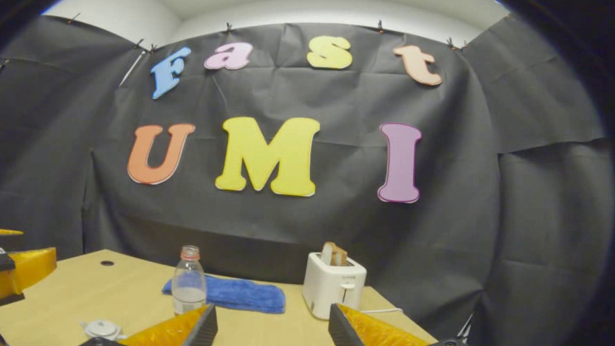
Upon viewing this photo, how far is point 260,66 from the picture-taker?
911mm

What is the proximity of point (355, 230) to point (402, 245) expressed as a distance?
17.8 cm

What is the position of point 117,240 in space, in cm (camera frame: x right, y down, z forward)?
(-89.8, 32.6, 74.9)

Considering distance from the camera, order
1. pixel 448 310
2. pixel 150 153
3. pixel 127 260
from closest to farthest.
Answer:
pixel 448 310 → pixel 127 260 → pixel 150 153

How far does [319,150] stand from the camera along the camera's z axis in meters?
0.769

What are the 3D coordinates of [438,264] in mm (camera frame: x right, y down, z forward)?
(463, 325, 623)

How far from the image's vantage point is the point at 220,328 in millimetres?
355

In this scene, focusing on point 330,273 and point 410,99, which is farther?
point 410,99

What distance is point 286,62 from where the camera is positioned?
908mm

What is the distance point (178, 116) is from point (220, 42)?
0.578m

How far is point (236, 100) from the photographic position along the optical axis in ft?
2.832

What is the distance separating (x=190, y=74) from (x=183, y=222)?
0.838 meters

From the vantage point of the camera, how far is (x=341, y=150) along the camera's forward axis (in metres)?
0.759

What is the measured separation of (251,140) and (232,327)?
0.684 meters

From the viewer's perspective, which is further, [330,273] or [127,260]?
[127,260]

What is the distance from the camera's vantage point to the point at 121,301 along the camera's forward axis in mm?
329

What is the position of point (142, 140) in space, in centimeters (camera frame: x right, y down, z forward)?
(-76.2, -21.0, 85.7)

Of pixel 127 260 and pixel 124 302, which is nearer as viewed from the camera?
pixel 124 302

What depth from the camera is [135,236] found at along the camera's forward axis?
73.8 cm

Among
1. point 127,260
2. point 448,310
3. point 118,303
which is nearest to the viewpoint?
point 118,303

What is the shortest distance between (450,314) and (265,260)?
29.33 inches

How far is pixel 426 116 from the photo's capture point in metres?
0.736

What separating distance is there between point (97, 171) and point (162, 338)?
4.213 feet
